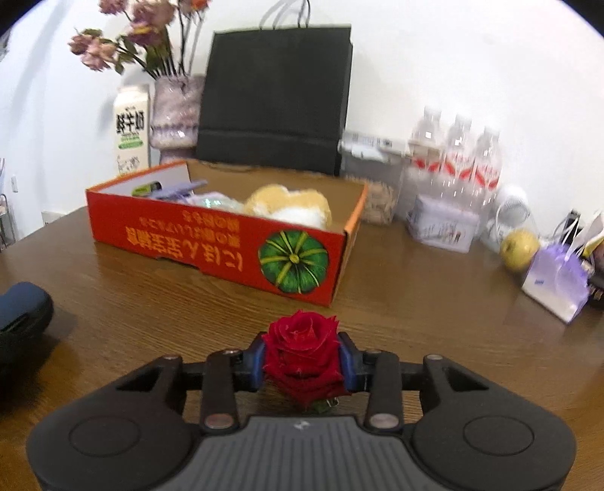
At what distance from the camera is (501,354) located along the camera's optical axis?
0.673ft

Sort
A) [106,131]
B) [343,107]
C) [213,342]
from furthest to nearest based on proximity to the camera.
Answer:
[106,131]
[343,107]
[213,342]

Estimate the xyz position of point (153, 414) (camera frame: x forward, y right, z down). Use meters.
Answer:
(0.053, -0.035, 0.033)

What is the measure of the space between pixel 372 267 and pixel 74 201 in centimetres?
103.0

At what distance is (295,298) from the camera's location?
9.73 inches

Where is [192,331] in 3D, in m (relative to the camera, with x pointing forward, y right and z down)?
(0.199, -0.084, 0.045)

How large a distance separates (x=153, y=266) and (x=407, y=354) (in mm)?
260

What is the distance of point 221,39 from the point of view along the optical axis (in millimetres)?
351

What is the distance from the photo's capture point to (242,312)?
0.23 m

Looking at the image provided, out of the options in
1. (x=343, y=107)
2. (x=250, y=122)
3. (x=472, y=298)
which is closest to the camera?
(x=472, y=298)

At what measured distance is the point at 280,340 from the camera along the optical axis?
0.12 metres

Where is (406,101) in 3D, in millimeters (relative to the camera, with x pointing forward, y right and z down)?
(432, 194, -323)

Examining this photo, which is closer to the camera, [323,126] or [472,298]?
[472,298]

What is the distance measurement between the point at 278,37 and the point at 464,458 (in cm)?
51.6

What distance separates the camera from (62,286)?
0.21 m

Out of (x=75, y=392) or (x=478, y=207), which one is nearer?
(x=75, y=392)

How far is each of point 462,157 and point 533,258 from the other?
221mm

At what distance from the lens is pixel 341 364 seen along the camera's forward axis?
11.2cm

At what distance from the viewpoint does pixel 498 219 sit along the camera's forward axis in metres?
0.43

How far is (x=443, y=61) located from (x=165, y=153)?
57.2 cm

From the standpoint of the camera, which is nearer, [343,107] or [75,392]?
[75,392]

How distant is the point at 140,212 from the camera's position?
25.1 centimetres

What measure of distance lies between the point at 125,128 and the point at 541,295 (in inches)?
29.74
